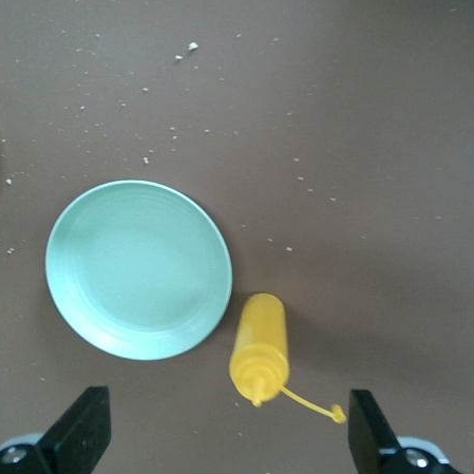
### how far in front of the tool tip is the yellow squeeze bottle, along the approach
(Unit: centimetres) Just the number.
15.1

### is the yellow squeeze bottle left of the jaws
no

